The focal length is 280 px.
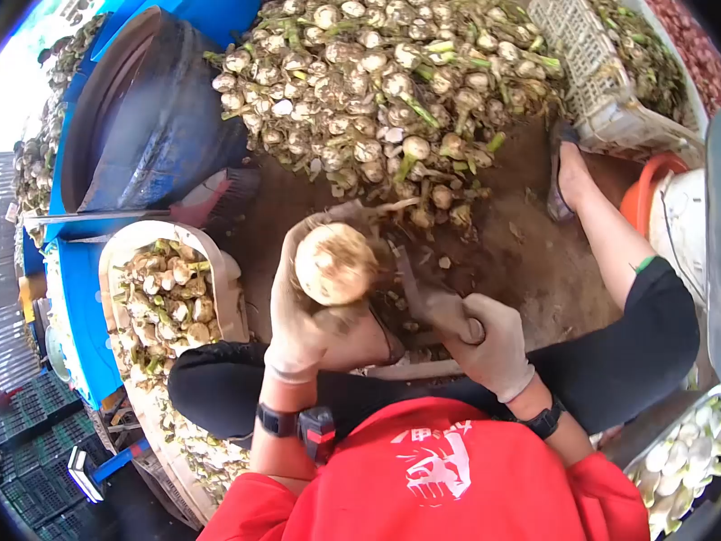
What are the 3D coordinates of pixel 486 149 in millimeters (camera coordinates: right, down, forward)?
(264, -257, 498)

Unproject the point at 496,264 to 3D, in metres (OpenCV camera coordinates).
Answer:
(0.314, -0.016, 0.583)

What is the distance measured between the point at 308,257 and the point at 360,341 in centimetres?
35.1

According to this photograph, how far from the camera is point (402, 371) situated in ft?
1.565

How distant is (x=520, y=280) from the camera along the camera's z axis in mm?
573

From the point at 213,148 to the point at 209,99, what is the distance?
13.2 cm

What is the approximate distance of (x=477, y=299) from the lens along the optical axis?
281 millimetres

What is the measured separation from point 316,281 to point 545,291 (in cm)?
59.8

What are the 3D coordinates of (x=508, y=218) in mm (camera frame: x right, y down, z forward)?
(340, -121, 561)

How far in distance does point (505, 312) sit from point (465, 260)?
0.372 metres

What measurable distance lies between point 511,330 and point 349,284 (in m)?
0.174

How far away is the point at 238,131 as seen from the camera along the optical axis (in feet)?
1.952

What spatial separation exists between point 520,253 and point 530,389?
0.408m

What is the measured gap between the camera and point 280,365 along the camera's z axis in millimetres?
241

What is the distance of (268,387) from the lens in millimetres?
260

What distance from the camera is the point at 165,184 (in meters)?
0.506

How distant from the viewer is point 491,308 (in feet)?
0.860

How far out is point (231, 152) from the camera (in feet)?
2.059
